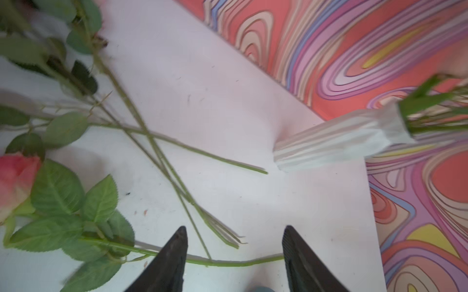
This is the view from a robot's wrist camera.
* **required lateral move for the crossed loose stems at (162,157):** left
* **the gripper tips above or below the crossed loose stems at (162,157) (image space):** below
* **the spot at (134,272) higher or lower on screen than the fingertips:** lower
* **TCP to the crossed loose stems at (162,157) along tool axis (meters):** 0.168
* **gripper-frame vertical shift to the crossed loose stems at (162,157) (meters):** 0.052 down
